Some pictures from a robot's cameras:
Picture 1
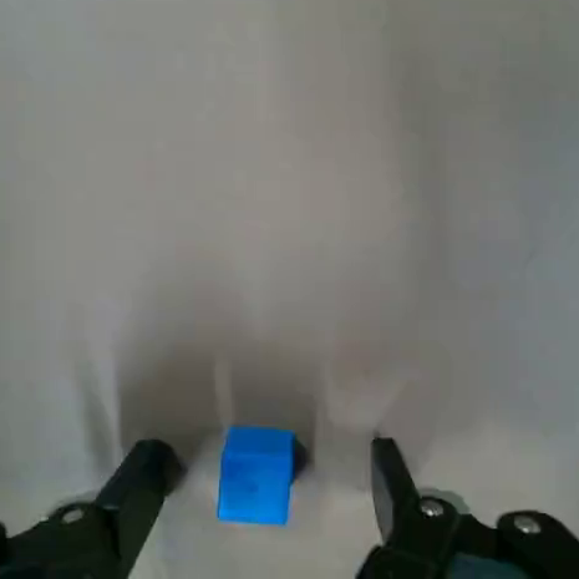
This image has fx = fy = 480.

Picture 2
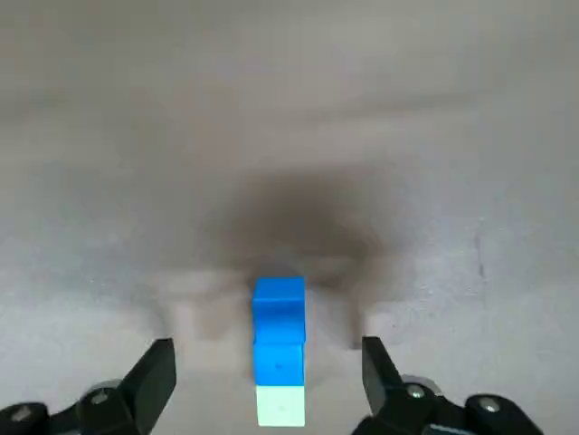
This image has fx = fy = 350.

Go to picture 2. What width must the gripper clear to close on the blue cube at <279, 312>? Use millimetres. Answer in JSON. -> {"estimate_mm": 19}
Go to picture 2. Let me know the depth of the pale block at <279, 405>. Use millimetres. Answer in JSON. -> {"estimate_mm": 137}
